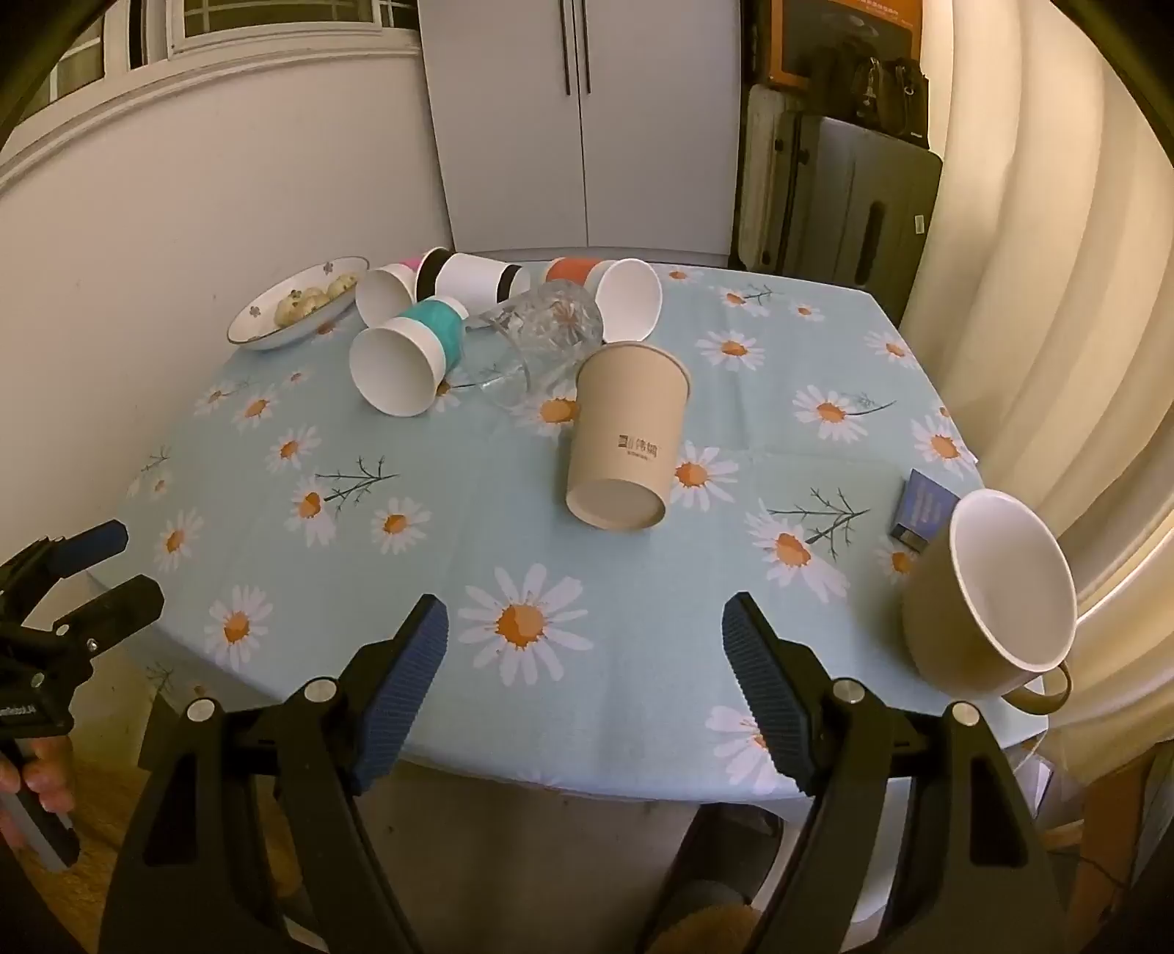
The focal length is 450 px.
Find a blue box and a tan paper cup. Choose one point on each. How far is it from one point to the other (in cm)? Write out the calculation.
Blue box: pixel (927, 505), depth ≈ 22.2 cm
Tan paper cup: pixel (633, 389), depth ≈ 22.4 cm
Offset across the image ≈ 20.0 cm
Depth offset = 22.4 − 22.2 = 0.2 cm
Total distance = √(offset across the image² + depth offset²) = √(20.0² + 0.2²) = 20.0 cm
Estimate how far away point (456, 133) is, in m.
1.111
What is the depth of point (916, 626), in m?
0.163
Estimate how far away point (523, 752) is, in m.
0.170
